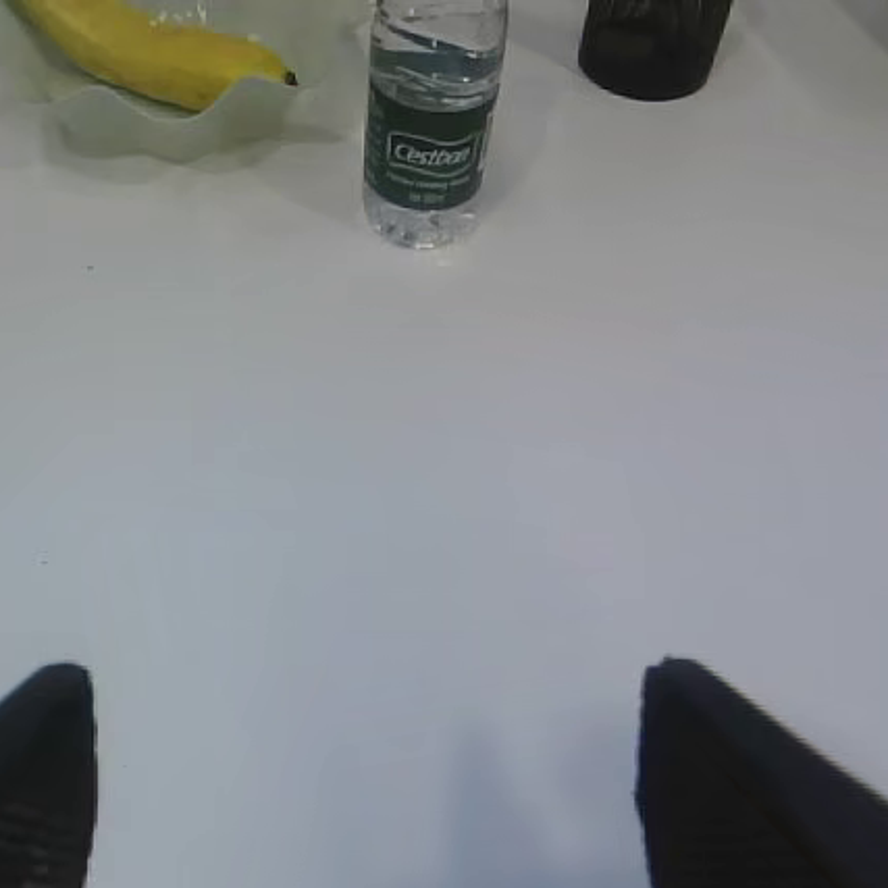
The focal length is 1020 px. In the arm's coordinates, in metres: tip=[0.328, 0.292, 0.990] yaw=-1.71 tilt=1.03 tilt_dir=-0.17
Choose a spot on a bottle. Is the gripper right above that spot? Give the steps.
Bottle: at (437, 50)
Spot straight below the gripper: below the image
Offset right in the image ≈ 0.039 m
Offset up in the image ≈ 0.357 m
Image right, in the arm's axes = (cos(yaw), sin(yaw)) = (cos(-1.71), sin(-1.71)) = (-0.139, -0.990)
Image up, in the arm's axes = (-sin(yaw), cos(yaw)) = (0.990, -0.139)
Move = offset right × image right + offset up × image up = 0.039 × (-0.139, -0.990) + 0.357 × (0.990, -0.139) = (0.348, -0.088) m
New position = tip + move = (0.328, 0.292) + (0.348, -0.088) = (0.676, 0.204) m
Distance to move = √(0.348² + (-0.088)²) = 0.359 m
Lined up (within 0.02 m)? 0.359 ≥ 0.02, so no
